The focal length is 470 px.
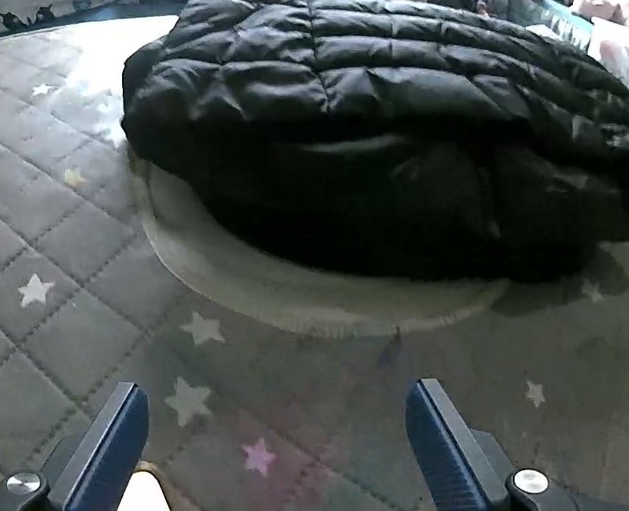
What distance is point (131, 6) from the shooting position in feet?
5.364

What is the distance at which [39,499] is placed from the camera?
0.209 feet

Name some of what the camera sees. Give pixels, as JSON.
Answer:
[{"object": "puffy black jacket", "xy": [398, 129]}]

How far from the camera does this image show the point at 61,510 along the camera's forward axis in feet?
0.207

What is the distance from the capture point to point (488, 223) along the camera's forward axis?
0.820 ft

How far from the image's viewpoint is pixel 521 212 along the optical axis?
0.811ft
